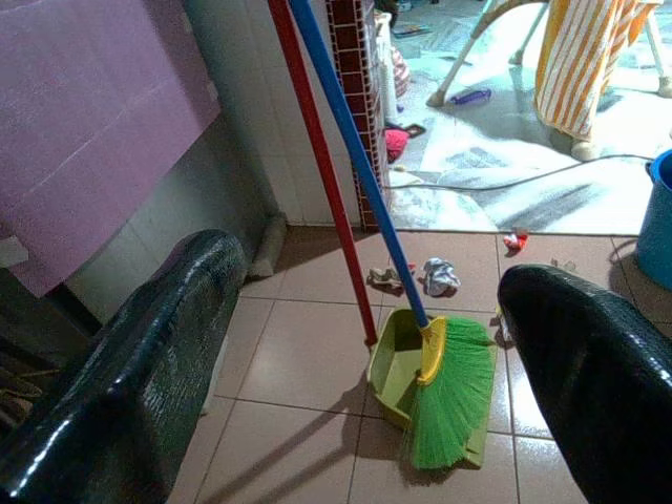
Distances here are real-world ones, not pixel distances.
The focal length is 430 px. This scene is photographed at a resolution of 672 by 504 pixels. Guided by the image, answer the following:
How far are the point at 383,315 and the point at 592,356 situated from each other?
102.7cm

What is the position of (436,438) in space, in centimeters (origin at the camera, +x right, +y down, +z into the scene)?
(18.4, 35.6, 80.5)

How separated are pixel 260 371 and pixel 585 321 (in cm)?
101.7

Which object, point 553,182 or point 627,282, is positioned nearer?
point 627,282

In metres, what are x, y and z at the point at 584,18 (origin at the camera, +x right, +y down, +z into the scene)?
(0.727, -0.690, 1.256)

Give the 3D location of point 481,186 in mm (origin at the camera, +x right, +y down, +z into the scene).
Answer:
(462, -210, 1382)

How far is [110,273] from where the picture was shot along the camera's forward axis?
69.3 centimetres

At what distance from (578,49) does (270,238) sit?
1104 mm

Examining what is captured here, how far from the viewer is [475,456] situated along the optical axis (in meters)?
0.81

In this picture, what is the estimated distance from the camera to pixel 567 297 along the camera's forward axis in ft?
0.25

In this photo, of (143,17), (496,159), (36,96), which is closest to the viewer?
(36,96)

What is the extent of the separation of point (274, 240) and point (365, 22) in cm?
63.4

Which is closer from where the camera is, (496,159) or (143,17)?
(143,17)

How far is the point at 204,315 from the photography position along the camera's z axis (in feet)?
0.26

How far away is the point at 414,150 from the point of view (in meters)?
1.59

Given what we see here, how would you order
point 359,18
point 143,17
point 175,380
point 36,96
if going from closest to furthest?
1. point 175,380
2. point 36,96
3. point 143,17
4. point 359,18

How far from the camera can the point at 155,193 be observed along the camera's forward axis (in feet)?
2.61

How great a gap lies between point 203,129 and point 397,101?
1189mm

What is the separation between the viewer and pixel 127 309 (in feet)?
0.22

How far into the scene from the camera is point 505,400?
2.896 feet

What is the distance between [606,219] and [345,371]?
33.26 inches

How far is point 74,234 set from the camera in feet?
2.03

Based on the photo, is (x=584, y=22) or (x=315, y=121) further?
(x=584, y=22)
